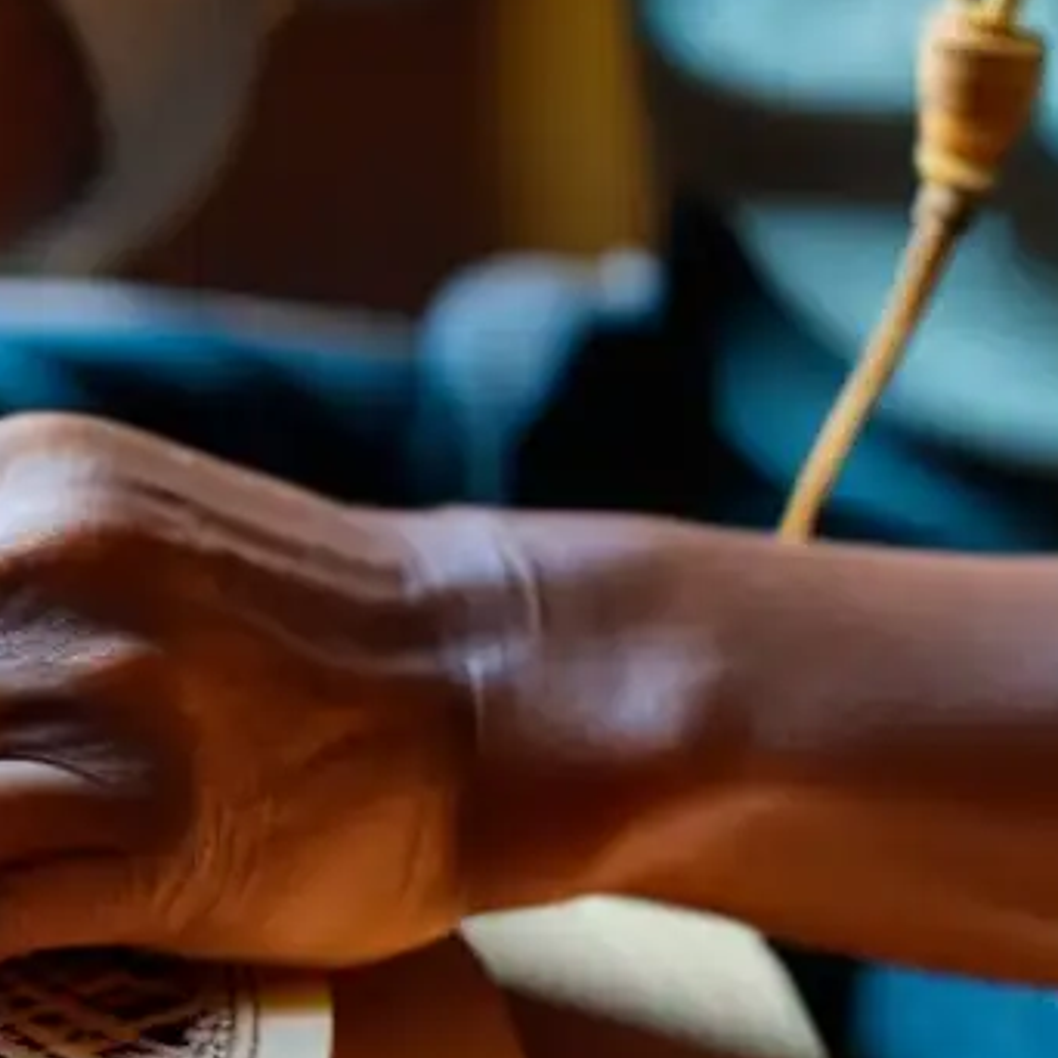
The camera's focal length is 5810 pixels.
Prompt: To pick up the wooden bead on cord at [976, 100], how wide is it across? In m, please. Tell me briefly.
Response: roughly 0.021m

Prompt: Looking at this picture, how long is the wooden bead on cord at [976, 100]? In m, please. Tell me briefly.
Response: That's around 0.034m.

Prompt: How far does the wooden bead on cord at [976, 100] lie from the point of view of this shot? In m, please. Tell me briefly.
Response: Somewhere near 1.073m.

